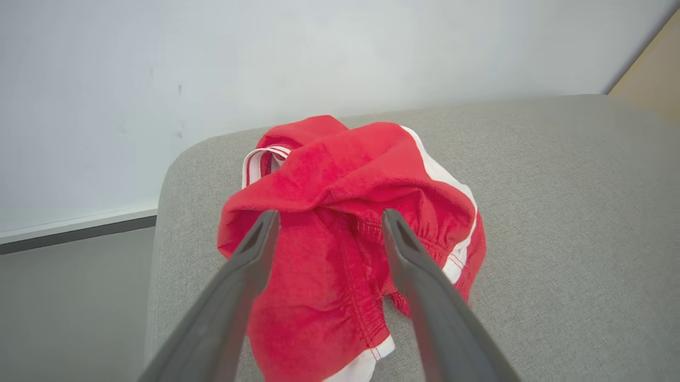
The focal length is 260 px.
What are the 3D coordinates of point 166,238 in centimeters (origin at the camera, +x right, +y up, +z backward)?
(-17.6, -2.7, -26.0)

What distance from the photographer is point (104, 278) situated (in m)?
0.556

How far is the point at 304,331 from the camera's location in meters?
0.139

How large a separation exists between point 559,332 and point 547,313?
0.015 meters

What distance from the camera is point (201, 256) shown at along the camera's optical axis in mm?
247

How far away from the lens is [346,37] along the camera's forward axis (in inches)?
16.84

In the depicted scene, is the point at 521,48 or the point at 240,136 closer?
the point at 240,136

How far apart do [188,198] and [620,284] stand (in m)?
0.433

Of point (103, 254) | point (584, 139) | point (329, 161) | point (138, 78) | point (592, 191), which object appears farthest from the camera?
point (103, 254)

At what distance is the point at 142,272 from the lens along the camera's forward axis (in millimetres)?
570

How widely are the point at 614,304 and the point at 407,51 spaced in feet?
1.528

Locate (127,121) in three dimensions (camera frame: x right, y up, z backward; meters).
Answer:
(-0.377, 0.161, -0.451)

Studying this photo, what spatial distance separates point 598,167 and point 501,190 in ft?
0.520

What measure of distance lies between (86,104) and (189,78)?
0.582 ft

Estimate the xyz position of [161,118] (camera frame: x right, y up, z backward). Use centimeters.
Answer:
(-32.3, 16.9, -46.2)

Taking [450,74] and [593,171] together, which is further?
[450,74]

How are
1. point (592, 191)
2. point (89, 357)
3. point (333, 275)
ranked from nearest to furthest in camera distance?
point (333, 275), point (592, 191), point (89, 357)

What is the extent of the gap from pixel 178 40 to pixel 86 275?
0.543m

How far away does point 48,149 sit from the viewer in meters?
0.452

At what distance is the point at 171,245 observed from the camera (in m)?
0.255

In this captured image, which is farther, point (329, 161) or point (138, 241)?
point (138, 241)

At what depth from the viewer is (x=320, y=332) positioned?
13.7 centimetres

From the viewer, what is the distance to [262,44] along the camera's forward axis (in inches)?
16.10
